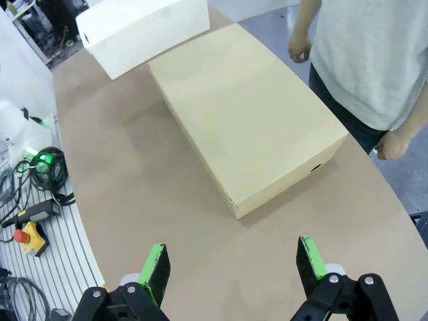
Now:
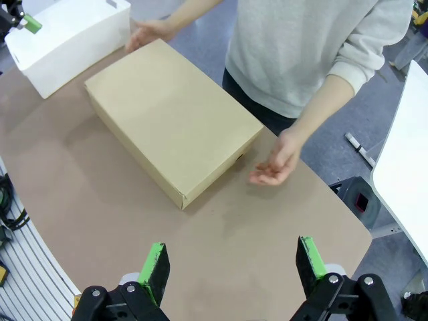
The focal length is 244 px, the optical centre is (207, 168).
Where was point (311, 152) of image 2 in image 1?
[395, 175]
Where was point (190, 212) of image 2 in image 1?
[246, 223]
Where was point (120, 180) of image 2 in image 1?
[175, 173]
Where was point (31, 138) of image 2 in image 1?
[93, 116]
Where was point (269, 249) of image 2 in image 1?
hidden
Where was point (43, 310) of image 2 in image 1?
[71, 289]
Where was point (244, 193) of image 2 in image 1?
[313, 212]
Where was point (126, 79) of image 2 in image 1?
[193, 62]
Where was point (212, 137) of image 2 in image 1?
[283, 138]
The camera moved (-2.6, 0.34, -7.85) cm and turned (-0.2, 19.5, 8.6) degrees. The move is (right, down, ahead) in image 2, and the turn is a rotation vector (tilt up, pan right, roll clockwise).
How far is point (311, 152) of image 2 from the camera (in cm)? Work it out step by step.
Match in image 1: (395, 175)
Lens distortion: too large to triangulate
Estimated depth: about 156.3 cm
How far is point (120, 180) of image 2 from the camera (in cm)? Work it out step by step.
Match in image 1: (175, 173)
Lens distortion: too large to triangulate
Estimated depth: about 50.6 cm
